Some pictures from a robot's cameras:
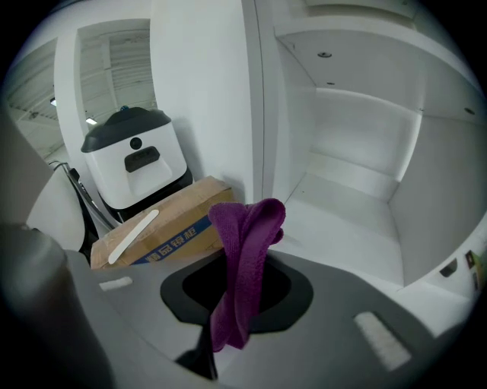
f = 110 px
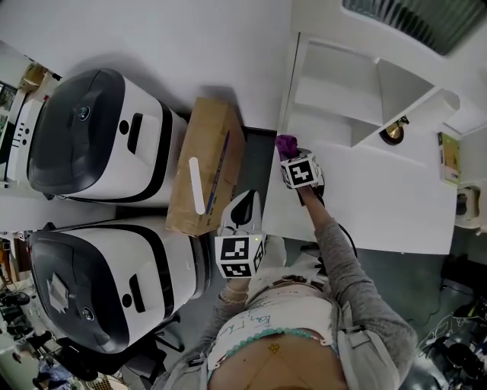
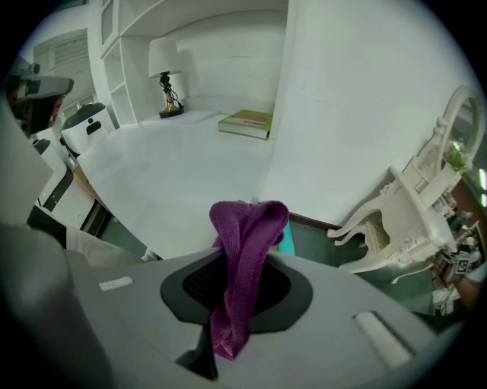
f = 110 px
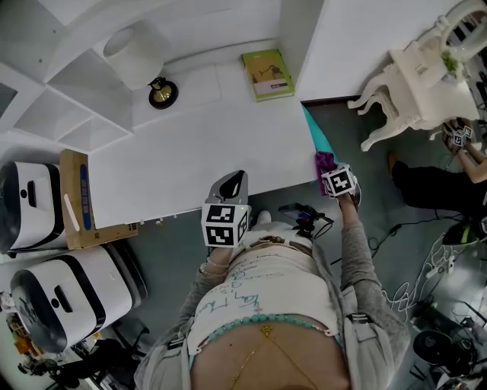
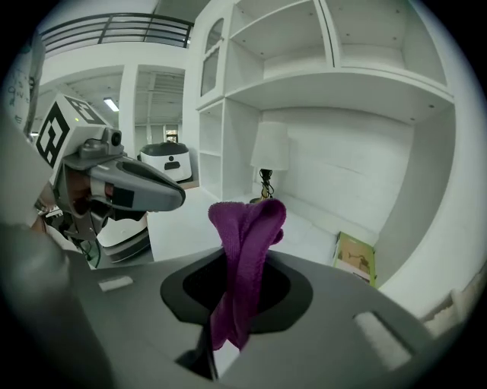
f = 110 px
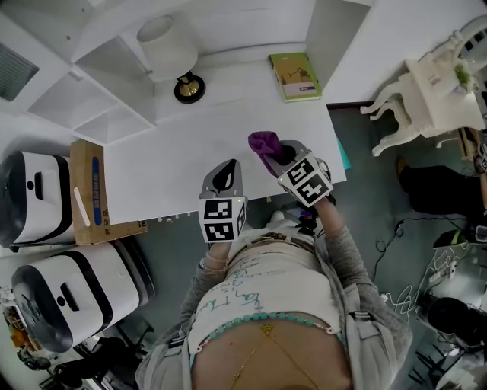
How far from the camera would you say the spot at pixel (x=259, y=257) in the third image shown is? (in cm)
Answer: The spot at pixel (x=259, y=257) in the third image shown sits about 7.8cm away.
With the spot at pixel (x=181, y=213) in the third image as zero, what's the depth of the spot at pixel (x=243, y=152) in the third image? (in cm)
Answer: I'd say 11.2cm.
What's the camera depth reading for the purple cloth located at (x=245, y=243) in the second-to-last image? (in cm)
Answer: Roughly 8.6cm from the viewpoint.
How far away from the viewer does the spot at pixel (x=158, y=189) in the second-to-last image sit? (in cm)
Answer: Depth: 10.6cm.
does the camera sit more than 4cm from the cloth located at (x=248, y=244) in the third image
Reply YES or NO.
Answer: YES
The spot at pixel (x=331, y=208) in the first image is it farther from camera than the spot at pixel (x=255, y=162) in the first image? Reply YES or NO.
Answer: YES
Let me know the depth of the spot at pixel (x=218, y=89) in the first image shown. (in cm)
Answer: 36.9cm from the camera.
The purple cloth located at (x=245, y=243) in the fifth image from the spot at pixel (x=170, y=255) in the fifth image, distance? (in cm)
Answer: Looks like 34.1cm.
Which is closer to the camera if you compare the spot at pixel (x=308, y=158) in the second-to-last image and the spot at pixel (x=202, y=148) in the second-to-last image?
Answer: The spot at pixel (x=308, y=158) in the second-to-last image is nearer the lens.
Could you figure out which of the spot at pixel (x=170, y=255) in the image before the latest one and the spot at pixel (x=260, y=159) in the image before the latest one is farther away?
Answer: The spot at pixel (x=260, y=159) in the image before the latest one, by depth.
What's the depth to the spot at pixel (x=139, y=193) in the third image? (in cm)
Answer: It's roughly 16.8cm from the lens.
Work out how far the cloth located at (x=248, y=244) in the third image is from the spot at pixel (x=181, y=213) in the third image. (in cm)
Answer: My estimate is 11.4cm.
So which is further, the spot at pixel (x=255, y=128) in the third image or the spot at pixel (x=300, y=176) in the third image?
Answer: The spot at pixel (x=300, y=176) in the third image sits farther back.
